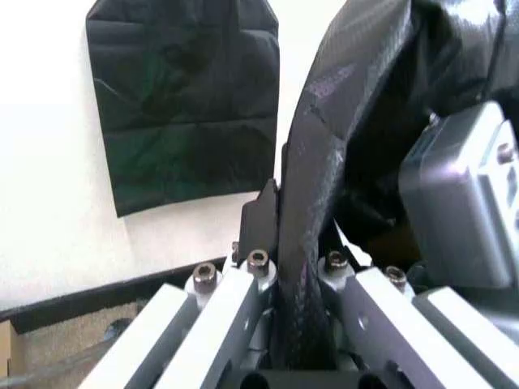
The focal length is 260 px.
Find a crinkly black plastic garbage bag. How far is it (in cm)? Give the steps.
Location: (186, 69)
Opposite edges: (98, 109), (278, 86)
Size in pixels = sqrt((278 - 98)**2 + (109 - 86)**2) = 181 px
Real size ~ 30.7 cm
Depth = focal length * real size / size in pixels = 260 * 30.7 / 181 = 44.1 cm
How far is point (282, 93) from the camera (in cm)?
53.8
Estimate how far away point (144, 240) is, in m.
0.557
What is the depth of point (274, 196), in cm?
12.3
